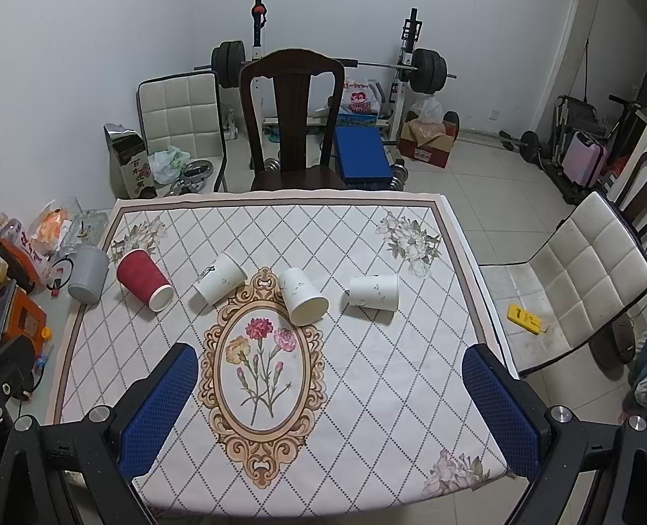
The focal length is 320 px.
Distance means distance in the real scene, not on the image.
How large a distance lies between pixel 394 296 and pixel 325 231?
0.240 m

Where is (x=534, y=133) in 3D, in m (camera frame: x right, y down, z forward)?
(1.924, -1.172, 2.246)

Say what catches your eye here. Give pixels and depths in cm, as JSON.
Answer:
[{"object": "white padded chair", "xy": [584, 276], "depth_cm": 78.6}]

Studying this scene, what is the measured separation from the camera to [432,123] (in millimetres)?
1969

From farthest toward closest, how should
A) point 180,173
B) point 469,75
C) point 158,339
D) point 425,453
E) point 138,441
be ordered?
point 469,75 → point 180,173 → point 158,339 → point 425,453 → point 138,441

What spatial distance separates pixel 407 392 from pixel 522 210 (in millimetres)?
2028

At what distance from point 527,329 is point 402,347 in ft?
2.103

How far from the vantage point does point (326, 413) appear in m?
0.462

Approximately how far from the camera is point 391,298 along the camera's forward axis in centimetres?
53.7

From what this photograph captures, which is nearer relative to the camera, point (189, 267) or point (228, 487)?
point (228, 487)

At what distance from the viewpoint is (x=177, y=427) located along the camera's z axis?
16.74 inches

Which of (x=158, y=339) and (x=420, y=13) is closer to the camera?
(x=158, y=339)

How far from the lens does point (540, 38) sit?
5.469 ft

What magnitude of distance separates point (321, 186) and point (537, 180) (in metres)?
2.103

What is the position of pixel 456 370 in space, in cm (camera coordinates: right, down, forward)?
(23.7, 19.5, 51.1)

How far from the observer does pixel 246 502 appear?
1.187ft

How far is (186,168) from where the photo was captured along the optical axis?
1.280 meters

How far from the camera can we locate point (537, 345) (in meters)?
0.845
